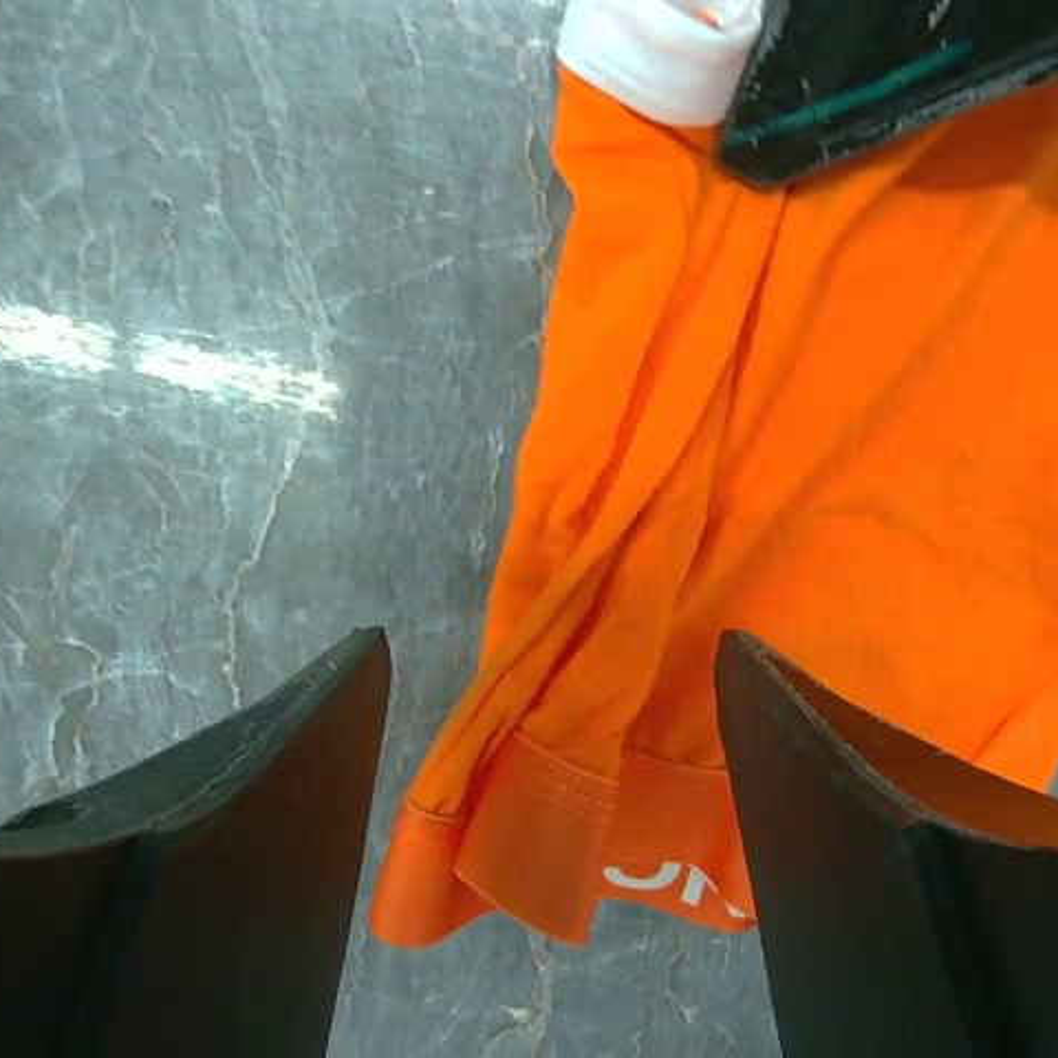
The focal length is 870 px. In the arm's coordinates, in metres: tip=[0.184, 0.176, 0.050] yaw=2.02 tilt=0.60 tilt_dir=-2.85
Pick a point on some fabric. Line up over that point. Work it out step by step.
Fabric: at (878, 417)
Spot straight below the gripper: (543, 619)
Offset right in the picture: about 0.069 m
Offset up in the picture: about 0.035 m
Picture right, in the arm's axes = (cos(yaw), sin(yaw)) = (cos(2.02), sin(2.02)) = (-0.434, 0.901)
Picture up, in the arm's axes = (-sin(yaw), cos(yaw)) = (-0.901, -0.434)
Move = offset right * picture right + offset up * picture up = 0.069 * (-0.434, 0.901) + 0.035 * (-0.901, -0.434) = (-0.061, 0.047) m
Target = tip + move = (0.184, 0.176) + (-0.061, 0.047) = (0.123, 0.223) m
Distance to move = sqrt((-0.061)^2 + 0.047^2) = 0.077 m
Lined up before the move (within 0.02 m)? 0.077 >= 0.02, so no
